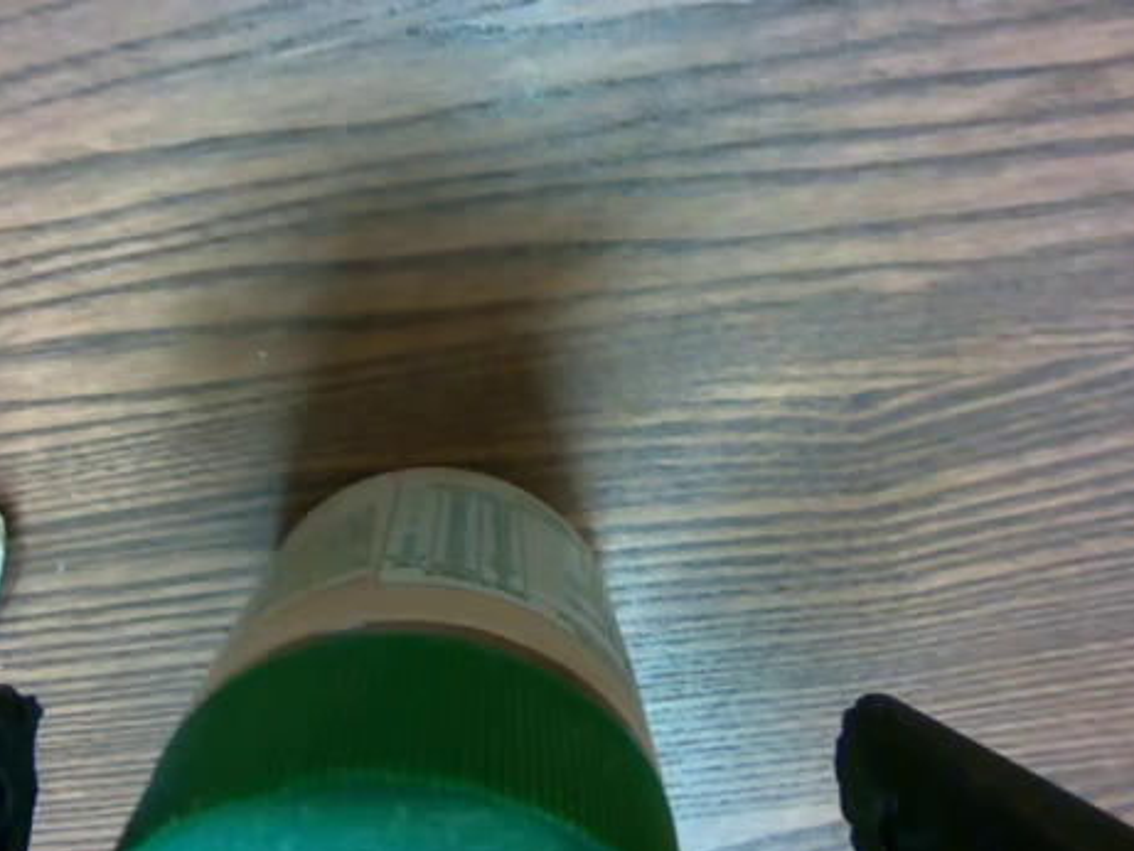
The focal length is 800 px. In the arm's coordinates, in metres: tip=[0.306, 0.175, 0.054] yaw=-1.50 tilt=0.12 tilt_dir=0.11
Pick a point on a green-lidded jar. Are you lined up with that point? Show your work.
Green-lidded jar: at (407, 748)
Going straight down, the gripper lands at: (460, 523)
Offset right in the picture ≈ -0.004 m
Offset up in the picture ≈ 0.012 m, after correcting for the viewing angle (in raw pixels, the point is below the landing spot)
Picture right, in the arm's axes = (cos(yaw), sin(yaw)) = (cos(-1.50), sin(-1.50)) = (0.071, -0.997)
Picture up, in the arm's axes = (-sin(yaw), cos(yaw)) = (0.997, 0.071)
Move = offset right × picture right + offset up × picture up = -0.004 × (0.071, -0.997) + 0.012 × (0.997, 0.071) = (0.012, 0.005) m
Goal = tip + move = (0.306, 0.175) + (0.012, 0.005) = (0.318, 0.180) m
Length of the move = √(0.012² + 0.005²) = 0.013 m
Lined up (within 0.02 m)? 0.013 < 0.02, so yes
